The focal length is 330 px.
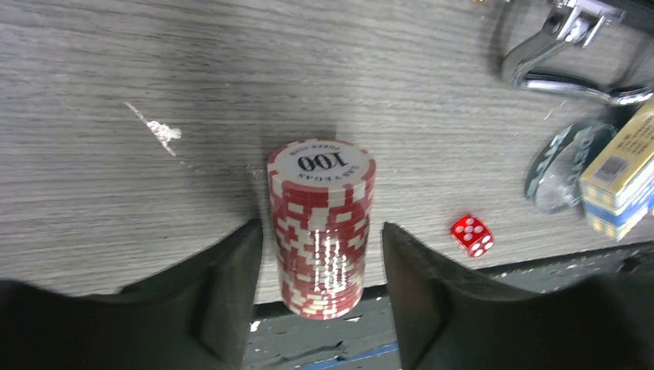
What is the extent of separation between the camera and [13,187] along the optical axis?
111mm

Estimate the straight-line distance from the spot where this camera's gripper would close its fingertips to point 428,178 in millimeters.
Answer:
67

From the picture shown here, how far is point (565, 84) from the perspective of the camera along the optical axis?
0.549 ft

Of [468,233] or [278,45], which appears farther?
[468,233]

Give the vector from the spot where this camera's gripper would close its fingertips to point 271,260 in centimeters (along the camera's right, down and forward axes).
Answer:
(-2.5, 2.0, 2.2)

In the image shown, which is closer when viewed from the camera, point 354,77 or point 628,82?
point 354,77

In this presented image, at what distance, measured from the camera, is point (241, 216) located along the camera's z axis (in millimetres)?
149

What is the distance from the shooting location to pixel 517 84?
0.15 meters

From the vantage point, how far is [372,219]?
179 millimetres

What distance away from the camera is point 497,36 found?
14.5 cm

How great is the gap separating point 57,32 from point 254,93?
0.06 m

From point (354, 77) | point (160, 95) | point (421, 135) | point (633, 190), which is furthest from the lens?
point (633, 190)

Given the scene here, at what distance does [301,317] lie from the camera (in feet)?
0.66

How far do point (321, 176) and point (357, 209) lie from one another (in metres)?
0.02

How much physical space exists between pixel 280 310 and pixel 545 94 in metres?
0.19

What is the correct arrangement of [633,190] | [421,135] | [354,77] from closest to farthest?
1. [354,77]
2. [421,135]
3. [633,190]

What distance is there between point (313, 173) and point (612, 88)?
0.19m

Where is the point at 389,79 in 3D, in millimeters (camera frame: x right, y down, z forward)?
(26, -44, 138)

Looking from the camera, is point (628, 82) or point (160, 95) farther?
point (628, 82)

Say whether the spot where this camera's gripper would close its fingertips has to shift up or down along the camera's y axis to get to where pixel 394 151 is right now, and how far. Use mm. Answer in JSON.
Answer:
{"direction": "up", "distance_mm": 35}

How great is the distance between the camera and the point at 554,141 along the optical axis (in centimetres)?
19.6

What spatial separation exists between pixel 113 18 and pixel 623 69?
0.801 ft

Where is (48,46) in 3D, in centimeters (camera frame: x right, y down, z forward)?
(-8.0, -4.0, 9.5)

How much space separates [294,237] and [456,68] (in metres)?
0.10

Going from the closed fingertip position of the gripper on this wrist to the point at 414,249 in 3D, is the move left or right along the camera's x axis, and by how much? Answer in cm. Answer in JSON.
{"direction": "right", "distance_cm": 3.0}

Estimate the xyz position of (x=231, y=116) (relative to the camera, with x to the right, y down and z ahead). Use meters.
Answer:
(-0.035, -0.026, 0.124)

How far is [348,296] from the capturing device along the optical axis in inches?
5.49
